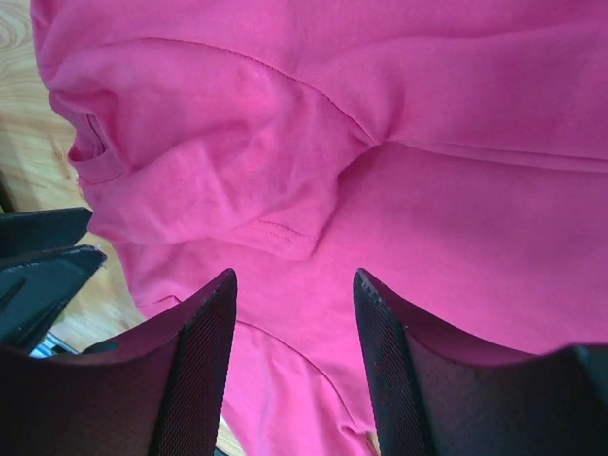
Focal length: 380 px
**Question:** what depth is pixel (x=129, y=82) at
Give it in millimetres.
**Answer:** About 200 millimetres.

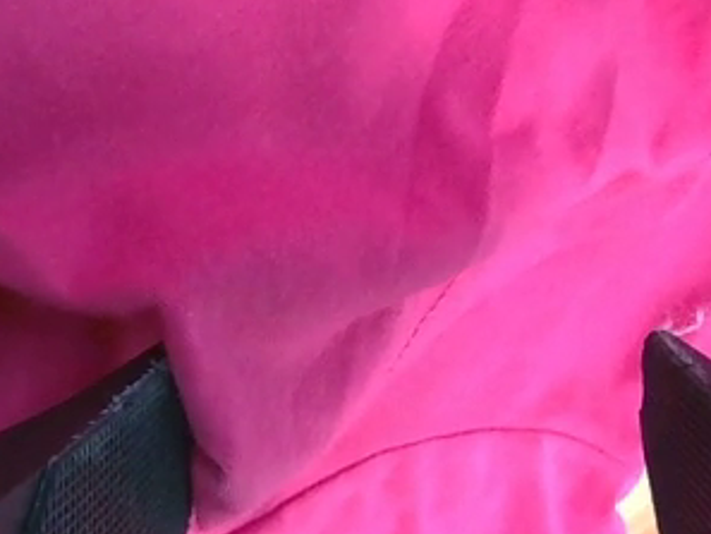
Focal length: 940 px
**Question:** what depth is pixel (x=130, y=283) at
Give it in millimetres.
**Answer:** About 136 millimetres.

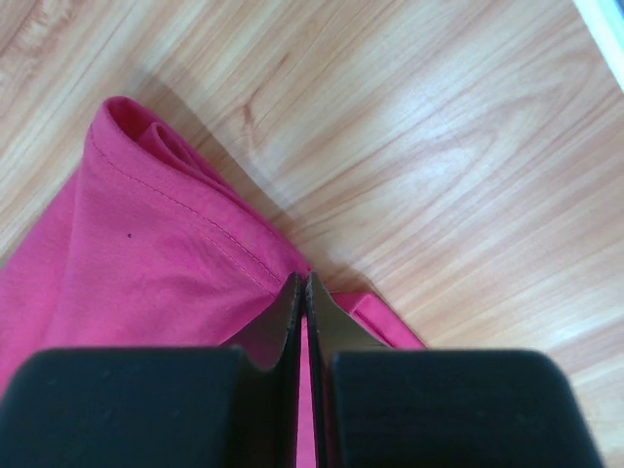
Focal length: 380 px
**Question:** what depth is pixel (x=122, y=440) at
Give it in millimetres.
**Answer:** About 30 millimetres.

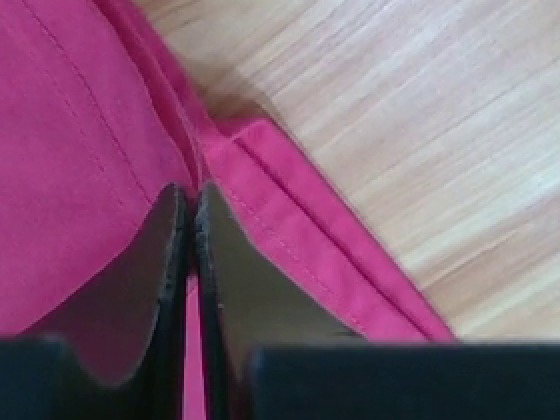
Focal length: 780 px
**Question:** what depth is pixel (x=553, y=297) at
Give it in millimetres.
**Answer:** About 266 millimetres.

